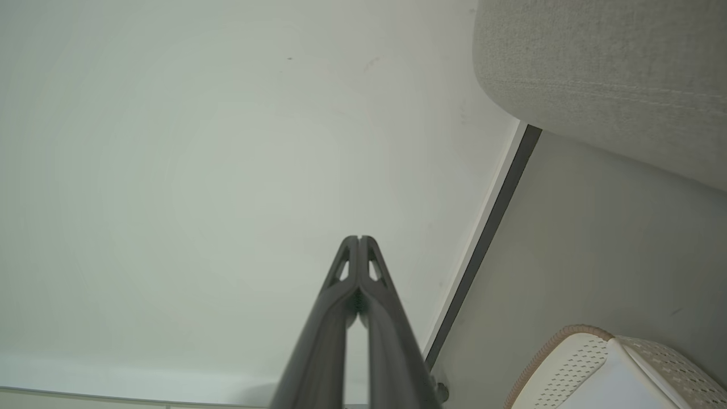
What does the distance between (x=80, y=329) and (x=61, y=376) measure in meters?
0.30

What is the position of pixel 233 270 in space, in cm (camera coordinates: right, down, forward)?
(-36.5, 12.6, 77.8)

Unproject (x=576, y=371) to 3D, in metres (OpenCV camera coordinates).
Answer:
(0.332, 0.226, 0.413)

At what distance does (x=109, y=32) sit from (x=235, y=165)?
0.33 meters

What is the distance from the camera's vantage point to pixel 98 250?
0.71 metres

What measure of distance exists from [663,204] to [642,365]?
10.64 inches

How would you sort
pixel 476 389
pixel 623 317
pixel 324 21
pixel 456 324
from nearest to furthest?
pixel 623 317 → pixel 324 21 → pixel 476 389 → pixel 456 324

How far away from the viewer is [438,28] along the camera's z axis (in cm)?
53.5

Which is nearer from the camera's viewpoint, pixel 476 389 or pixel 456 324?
pixel 476 389

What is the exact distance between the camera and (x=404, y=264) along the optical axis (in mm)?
811

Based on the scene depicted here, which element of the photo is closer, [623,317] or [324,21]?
[623,317]

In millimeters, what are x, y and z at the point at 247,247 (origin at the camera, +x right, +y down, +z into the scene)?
(-312, 57, 747)

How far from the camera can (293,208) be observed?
2.305 feet

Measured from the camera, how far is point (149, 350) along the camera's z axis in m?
0.91

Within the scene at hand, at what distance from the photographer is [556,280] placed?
22.68 inches

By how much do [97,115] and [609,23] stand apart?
0.83 m

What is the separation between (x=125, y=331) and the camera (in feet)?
2.81

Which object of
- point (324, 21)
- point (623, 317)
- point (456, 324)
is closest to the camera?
point (623, 317)

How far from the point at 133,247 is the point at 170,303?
0.657ft

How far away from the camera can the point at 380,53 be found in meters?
0.55

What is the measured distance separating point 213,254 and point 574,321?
0.86 meters

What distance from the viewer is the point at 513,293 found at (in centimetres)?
69.9
